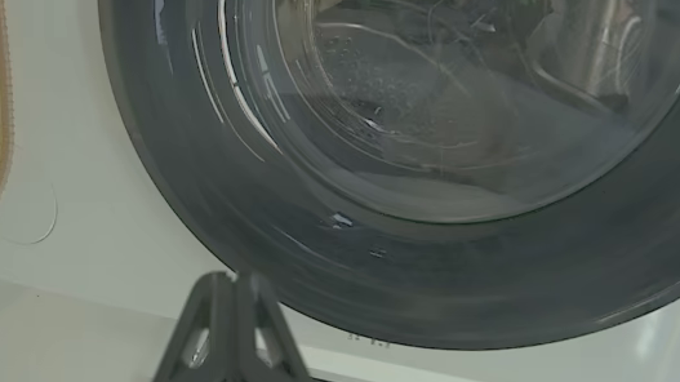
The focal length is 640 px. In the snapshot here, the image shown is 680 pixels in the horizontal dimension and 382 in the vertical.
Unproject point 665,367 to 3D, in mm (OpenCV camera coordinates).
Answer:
(246, 136, 525)

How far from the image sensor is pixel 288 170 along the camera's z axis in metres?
0.518

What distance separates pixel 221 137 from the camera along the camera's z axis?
1.642ft

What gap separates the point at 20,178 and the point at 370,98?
0.310 metres

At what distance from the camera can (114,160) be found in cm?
50.6

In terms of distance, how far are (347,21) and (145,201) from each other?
22.1 cm

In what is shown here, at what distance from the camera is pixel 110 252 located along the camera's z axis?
0.538 m

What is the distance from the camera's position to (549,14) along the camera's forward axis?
46.9 cm

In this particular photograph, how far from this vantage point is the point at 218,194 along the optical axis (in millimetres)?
485

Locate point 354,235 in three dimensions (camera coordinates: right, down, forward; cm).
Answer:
(1.1, 3.7, 51.8)

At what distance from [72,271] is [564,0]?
45.4 centimetres

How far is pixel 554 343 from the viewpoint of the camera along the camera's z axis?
20.74 inches

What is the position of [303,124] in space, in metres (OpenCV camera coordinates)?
(-0.029, -0.053, 0.514)

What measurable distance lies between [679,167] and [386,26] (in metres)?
0.218

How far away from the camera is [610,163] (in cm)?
46.8

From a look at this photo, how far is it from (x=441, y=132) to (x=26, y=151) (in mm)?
346

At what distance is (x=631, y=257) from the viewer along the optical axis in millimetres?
467

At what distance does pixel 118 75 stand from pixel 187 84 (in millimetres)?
56
